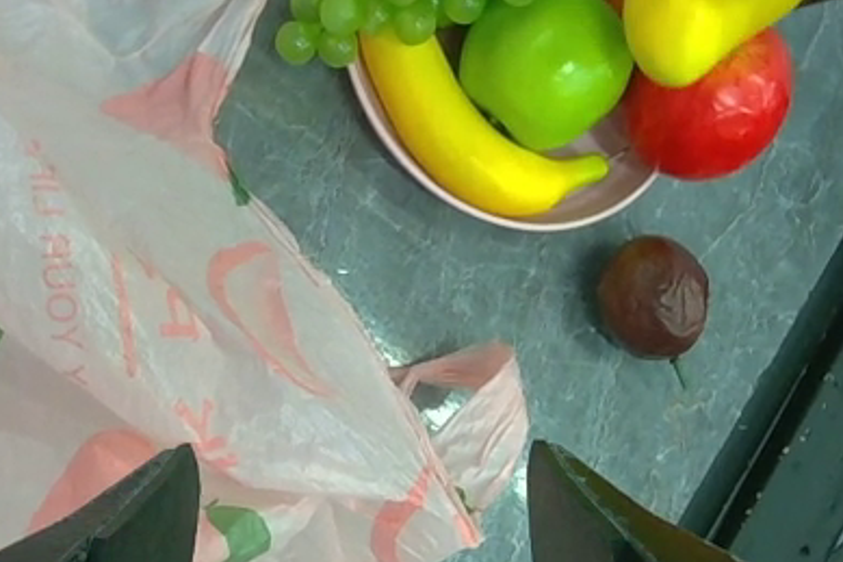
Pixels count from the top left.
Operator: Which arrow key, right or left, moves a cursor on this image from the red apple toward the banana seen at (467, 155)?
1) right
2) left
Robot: 2
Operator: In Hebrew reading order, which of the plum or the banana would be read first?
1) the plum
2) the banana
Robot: 1
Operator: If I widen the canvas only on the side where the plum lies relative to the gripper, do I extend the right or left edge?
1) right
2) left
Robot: 1
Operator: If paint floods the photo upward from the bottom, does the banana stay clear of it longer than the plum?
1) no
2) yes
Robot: 2
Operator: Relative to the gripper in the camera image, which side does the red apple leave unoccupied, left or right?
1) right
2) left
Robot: 2
